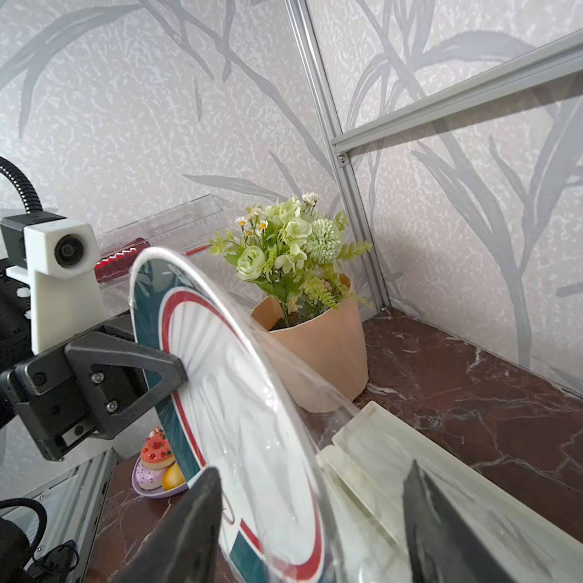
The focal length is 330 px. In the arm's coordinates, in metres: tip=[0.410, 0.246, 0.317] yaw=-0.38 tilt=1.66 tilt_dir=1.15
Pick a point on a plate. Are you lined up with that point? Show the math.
Plate: pixel (231, 426)
Spot straight below the gripper: (320, 498)
Gap right in the picture: about -0.049 m
Gap up in the picture: about 0.059 m
Picture right, in the arm's axes = (cos(yaw), sin(yaw)) = (cos(-0.38), sin(-0.38)) = (0.929, -0.371)
Picture up, in the arm's axes = (-sin(yaw), cos(yaw)) = (0.371, 0.929)
Move = gap right * picture right + gap up * picture up = -0.049 * (0.929, -0.371) + 0.059 * (0.371, 0.929) = (-0.024, 0.073) m
Target = tip + move = (0.410, 0.246) + (-0.024, 0.073) = (0.386, 0.319) m
Length of the move = sqrt((-0.024)^2 + 0.073^2) = 0.077 m
Lined up (within 0.02 m)? 0.077 >= 0.02, so no
